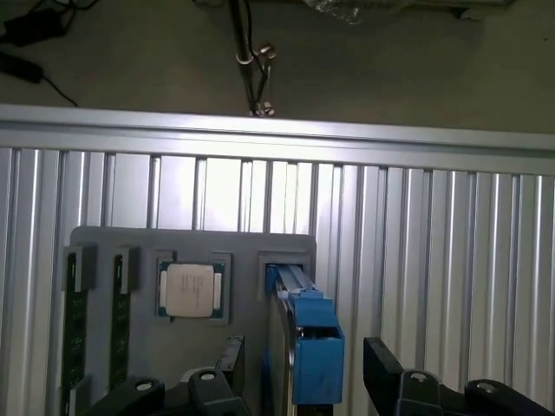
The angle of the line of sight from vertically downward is 3°.
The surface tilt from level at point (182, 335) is 1°.
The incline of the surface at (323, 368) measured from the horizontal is 3°.
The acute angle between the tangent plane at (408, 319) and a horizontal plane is 0°.
